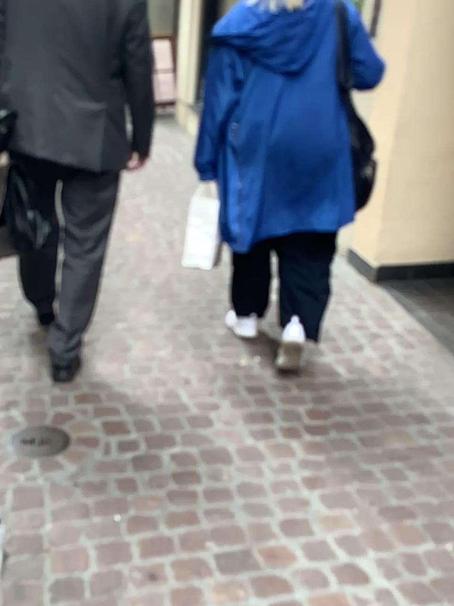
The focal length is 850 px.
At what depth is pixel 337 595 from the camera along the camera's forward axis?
2023 mm

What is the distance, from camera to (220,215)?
3096 mm

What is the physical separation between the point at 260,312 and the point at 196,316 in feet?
1.09

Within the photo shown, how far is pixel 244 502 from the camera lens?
2398 millimetres

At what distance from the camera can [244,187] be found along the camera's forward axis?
3.05 metres

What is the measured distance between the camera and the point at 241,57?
2935 millimetres

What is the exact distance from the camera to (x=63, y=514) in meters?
2.29

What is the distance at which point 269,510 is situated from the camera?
237 cm

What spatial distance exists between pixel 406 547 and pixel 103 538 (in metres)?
0.80

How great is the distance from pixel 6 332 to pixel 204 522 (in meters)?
1.50

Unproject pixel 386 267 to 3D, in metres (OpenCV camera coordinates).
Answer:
(0.83, -0.18, 4.42)

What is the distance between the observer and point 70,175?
2928mm

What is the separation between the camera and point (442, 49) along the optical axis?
13.4 ft

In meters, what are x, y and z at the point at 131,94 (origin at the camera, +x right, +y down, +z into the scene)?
(-0.31, -0.69, 2.86)

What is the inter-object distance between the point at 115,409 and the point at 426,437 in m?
1.05

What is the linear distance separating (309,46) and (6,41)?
38.5 inches

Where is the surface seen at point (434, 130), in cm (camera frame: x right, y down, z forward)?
(102, -84, 420)

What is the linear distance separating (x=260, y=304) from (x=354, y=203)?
0.64 meters
